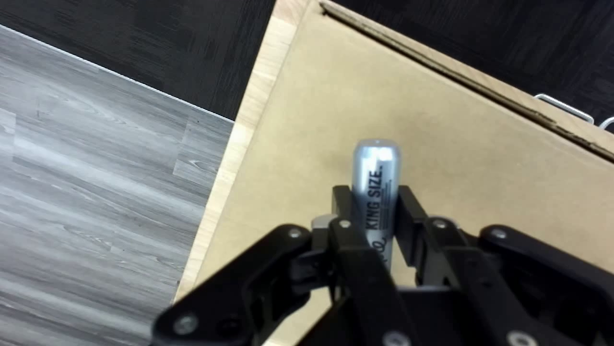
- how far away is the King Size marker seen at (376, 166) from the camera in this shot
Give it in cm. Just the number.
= 15
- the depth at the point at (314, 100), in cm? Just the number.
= 19
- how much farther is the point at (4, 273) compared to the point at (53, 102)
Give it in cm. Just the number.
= 30
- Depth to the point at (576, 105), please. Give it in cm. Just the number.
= 115
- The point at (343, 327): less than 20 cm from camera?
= Yes.
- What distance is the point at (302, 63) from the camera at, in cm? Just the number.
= 18
